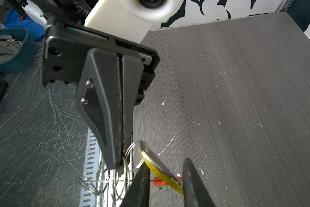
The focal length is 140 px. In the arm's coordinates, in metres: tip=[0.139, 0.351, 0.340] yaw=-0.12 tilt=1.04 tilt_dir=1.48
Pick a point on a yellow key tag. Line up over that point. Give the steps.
Yellow key tag: pixel (160, 170)
Spot straight below the gripper: (165, 165)
Gap right in the picture ≈ -0.004 m
Gap up in the picture ≈ -0.002 m
Picture right, in the arm's axes = (cos(yaw), sin(yaw)) = (cos(-0.12), sin(-0.12)) = (0.993, -0.120)
Picture up, in the arm's axes = (-sin(yaw), cos(yaw)) = (0.120, 0.993)
Move = gap right × picture right + gap up × picture up = -0.004 × (0.993, -0.120) + (-0.002) × (0.120, 0.993) = (-0.004, -0.002) m
Goal = tip + move = (0.139, 0.351) + (-0.004, -0.002) = (0.135, 0.349) m
Distance to move = √((-0.004)² + (-0.002)²) = 0.004 m
Lined up before the move (within 0.02 m)? 0.004 < 0.02, so yes
